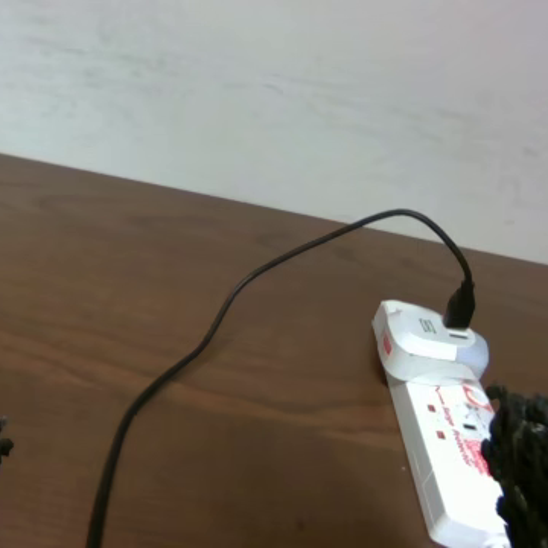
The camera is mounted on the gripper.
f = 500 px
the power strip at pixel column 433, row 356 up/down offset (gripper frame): 4.5 in down
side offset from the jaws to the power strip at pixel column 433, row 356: 5.2 in right
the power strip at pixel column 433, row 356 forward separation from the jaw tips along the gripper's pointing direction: 8.0 in
